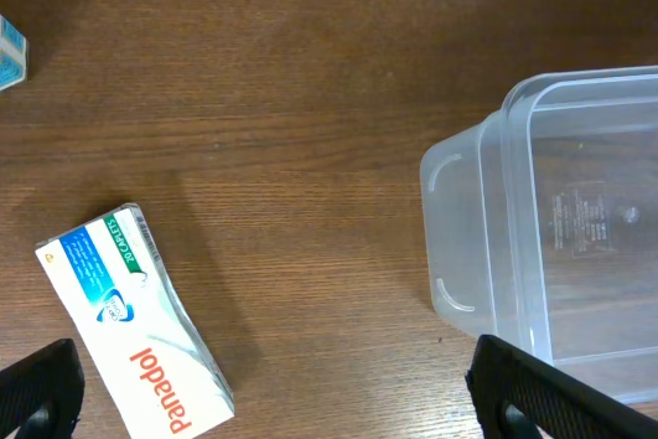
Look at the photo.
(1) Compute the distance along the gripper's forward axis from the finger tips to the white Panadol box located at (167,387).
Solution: 69 mm
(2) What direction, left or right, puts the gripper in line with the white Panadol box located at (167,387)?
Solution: Left
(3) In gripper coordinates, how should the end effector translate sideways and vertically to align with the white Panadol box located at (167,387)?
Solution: Left by 54 mm / down by 89 mm
